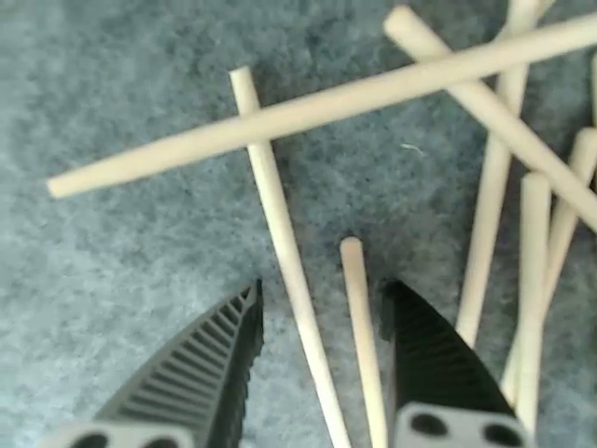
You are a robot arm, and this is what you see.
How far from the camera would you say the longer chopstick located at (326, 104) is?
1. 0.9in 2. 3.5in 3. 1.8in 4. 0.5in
2
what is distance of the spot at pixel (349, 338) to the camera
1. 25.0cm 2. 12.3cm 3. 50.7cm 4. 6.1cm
2
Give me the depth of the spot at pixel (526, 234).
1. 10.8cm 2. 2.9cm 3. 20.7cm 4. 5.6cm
1
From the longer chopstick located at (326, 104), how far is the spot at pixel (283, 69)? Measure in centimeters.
1.2cm
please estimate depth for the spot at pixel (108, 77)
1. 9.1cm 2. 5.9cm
1
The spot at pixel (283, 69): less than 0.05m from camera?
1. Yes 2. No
2
